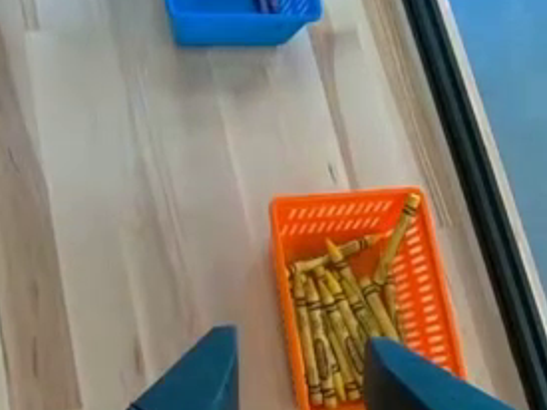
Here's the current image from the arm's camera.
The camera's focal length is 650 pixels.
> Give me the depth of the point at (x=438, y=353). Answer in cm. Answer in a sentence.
The z-distance from the camera to the point at (x=438, y=353) is 43.7 cm.
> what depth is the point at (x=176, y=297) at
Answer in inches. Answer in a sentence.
The point at (x=176, y=297) lies at roughly 17.5 in from the camera.
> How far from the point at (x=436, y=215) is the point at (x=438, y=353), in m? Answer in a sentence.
The segment joining the point at (x=438, y=353) and the point at (x=436, y=215) has a length of 0.125 m.
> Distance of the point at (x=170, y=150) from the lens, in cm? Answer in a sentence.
Looking through the camera, the point at (x=170, y=150) is about 47.9 cm away.
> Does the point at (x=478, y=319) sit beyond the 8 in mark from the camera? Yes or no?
yes
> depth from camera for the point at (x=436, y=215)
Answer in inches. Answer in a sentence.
The camera is separated from the point at (x=436, y=215) by 20.5 in.
